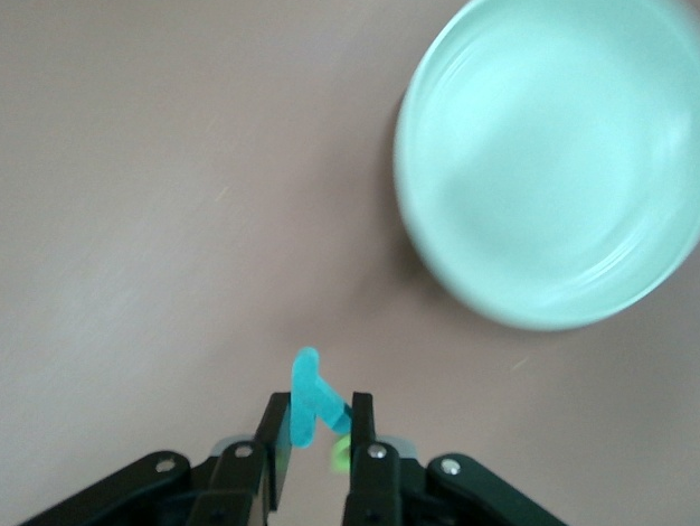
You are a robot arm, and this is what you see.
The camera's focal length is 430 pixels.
Depth-wise, point (39, 466) or point (642, 416): which comes first?
[A] point (642, 416)
[B] point (39, 466)
-> [B]
What is the distance between the camera and the green plate @ (549, 160)?
[A] 147 mm
[B] 263 mm
[C] 842 mm
[D] 471 mm
-> [B]
Give the 3D distance separating point (173, 22) and the green plate @ (549, 160).
[A] 129 mm
[B] 231 mm
-> [B]
How much more depth does point (412, 376) have than point (173, 22)?
[A] 16 mm
[B] 41 mm
[C] 25 mm
[D] 10 mm
-> [B]
Depth reading at point (206, 225)?
[A] 250 mm
[B] 683 mm
[C] 413 mm
-> [A]
Work out how far point (188, 198) is from the camera's viewpoint.
[A] 247 mm
[B] 1364 mm
[C] 771 mm
[D] 436 mm
-> [A]
